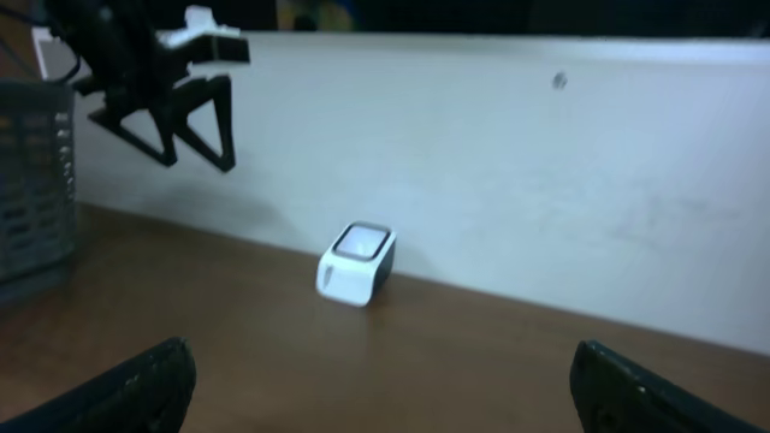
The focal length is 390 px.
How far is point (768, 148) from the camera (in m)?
0.479
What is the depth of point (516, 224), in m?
0.609
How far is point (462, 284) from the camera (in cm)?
66.4
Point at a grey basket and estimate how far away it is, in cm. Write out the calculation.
Position in the image: (36, 102)
Endpoints: (37, 83), (37, 290)
Size in the image = 290 - 83 = 207 px
Actual size ≈ 28.2 cm
Depth = focal length · actual size / size in the image = 390 · 28.2 / 207 = 53.1 cm
